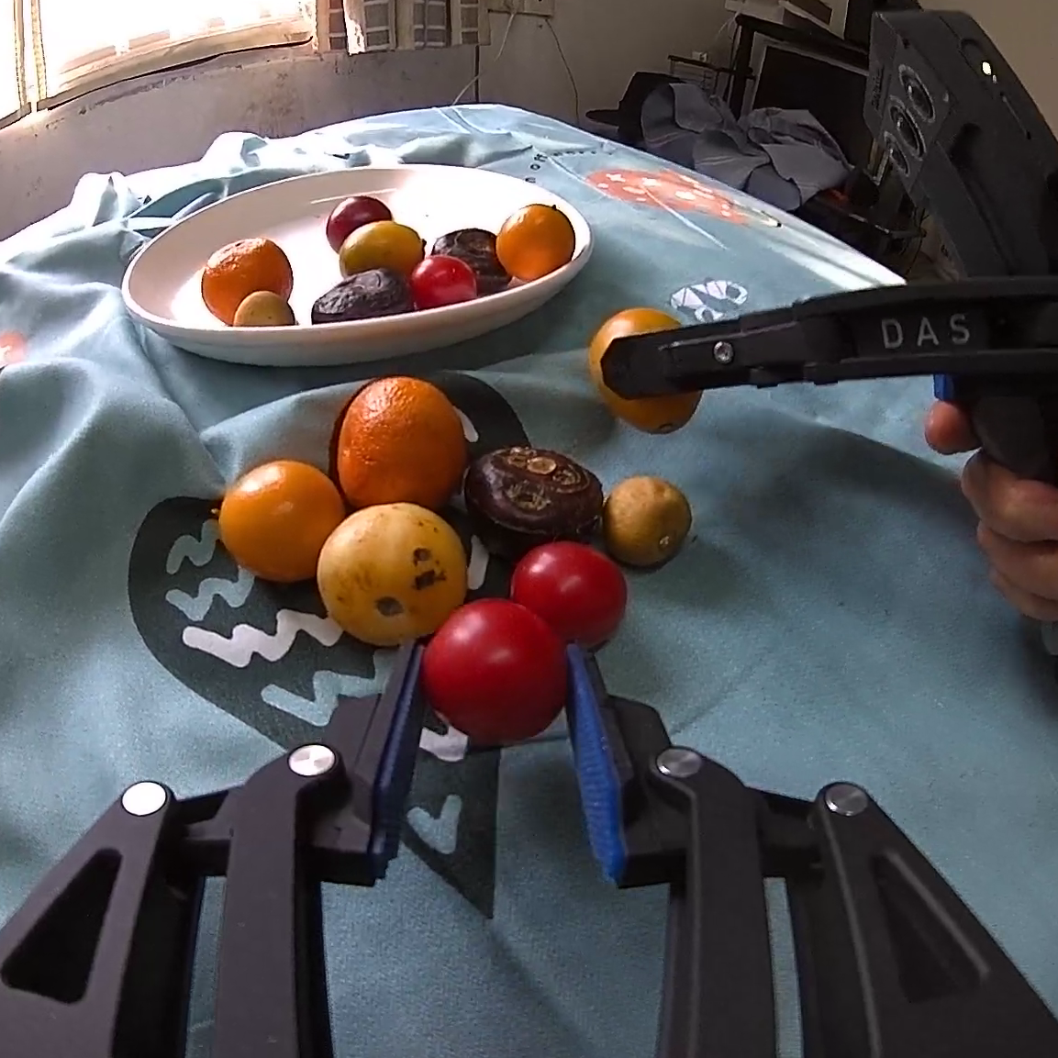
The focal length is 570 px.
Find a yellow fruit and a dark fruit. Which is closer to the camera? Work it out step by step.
Yellow fruit: pixel (393, 564), depth: about 13.2 cm
Dark fruit: pixel (378, 291), depth: about 21.7 cm
Depths: 13.2 < 21.7
Answer: yellow fruit
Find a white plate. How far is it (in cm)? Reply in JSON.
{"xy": [434, 200], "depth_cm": 35.2}
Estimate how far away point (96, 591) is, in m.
0.15
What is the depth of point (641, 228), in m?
0.33
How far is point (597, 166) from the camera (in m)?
0.43
